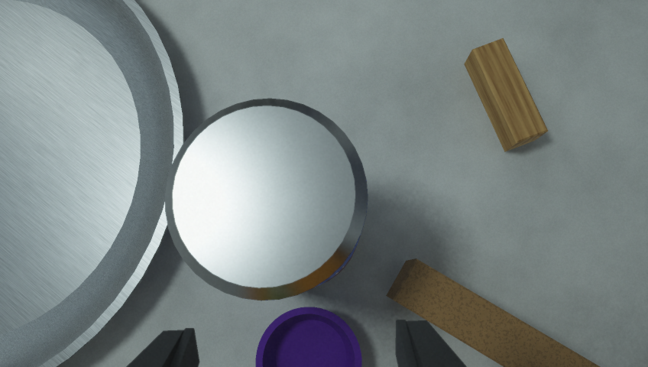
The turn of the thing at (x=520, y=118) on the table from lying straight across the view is 69°.
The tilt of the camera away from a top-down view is 11°.
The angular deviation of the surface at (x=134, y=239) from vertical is 68°.
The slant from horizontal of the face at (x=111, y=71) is 0°.
